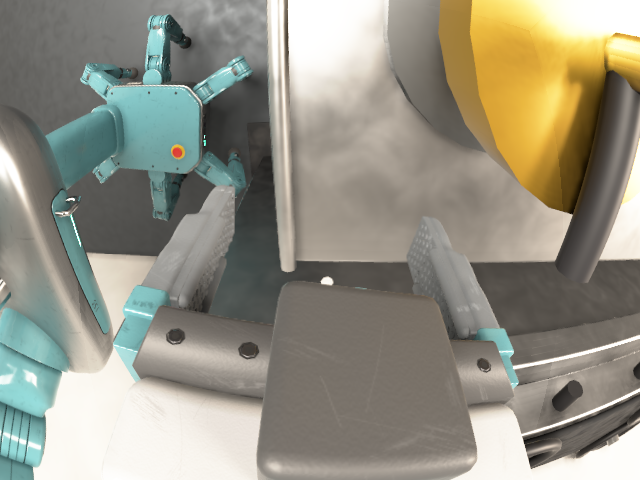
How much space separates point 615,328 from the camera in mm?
414

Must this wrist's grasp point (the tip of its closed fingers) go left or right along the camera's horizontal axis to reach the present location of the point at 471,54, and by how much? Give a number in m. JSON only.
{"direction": "right", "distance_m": 0.052}

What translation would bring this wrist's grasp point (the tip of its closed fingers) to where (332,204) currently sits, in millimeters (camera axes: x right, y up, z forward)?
(8, 23, 118)

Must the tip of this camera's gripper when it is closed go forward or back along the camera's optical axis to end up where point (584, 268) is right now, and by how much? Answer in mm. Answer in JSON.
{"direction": "back", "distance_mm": 44}

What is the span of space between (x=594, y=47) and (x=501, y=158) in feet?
0.235

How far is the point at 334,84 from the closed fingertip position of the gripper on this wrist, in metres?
0.122

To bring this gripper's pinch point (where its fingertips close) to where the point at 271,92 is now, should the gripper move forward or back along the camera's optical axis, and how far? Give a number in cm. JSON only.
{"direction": "forward", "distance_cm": 5.0}

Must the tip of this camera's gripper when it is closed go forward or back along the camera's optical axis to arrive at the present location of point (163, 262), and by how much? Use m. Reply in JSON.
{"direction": "back", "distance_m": 0.062}

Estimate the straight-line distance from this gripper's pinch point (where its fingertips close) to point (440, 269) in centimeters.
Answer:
6.3

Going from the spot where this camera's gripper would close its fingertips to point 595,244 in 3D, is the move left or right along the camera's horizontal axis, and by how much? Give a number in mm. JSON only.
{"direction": "right", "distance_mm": 128}

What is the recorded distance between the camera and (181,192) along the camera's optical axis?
1231mm

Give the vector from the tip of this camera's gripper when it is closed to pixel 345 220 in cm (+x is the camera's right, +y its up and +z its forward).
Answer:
(2.0, 1.0, 12.7)

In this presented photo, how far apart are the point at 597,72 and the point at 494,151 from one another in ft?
0.217

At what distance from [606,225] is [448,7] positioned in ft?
0.396

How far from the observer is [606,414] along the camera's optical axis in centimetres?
34.2

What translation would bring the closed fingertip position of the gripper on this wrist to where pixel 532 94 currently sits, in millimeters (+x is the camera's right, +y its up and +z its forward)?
(81, 49, -64)

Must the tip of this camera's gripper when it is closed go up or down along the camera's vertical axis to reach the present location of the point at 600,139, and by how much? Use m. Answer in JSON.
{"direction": "up", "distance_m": 0.036}

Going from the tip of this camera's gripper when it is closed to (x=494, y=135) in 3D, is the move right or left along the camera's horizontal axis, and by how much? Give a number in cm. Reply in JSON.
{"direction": "right", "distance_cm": 6.6}

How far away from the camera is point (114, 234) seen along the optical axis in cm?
137.1

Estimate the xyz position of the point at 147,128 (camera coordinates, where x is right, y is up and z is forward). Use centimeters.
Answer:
(-52.5, 33.9, 80.1)
